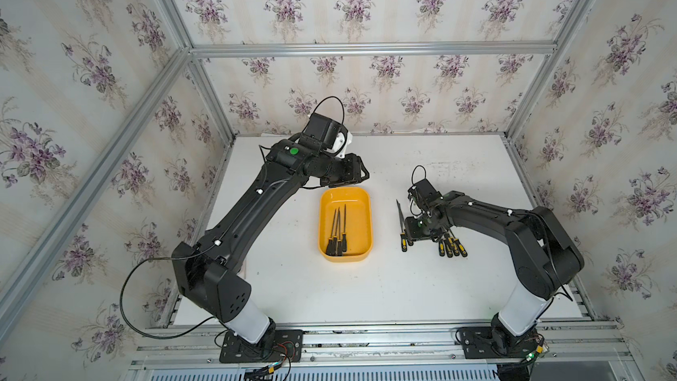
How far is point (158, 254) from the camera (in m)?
0.837
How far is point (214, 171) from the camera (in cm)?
115.9
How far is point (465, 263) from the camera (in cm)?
89.5
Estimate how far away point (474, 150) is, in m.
1.191
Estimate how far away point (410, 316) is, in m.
0.805
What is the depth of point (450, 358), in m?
0.738
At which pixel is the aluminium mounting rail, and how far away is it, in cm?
(418, 344), 76.4 cm
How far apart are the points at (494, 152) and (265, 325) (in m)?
1.010
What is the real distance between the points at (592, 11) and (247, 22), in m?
1.027
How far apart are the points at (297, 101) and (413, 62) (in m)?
0.461
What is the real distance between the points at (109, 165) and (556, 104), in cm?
128.5
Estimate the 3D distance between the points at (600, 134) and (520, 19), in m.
0.418
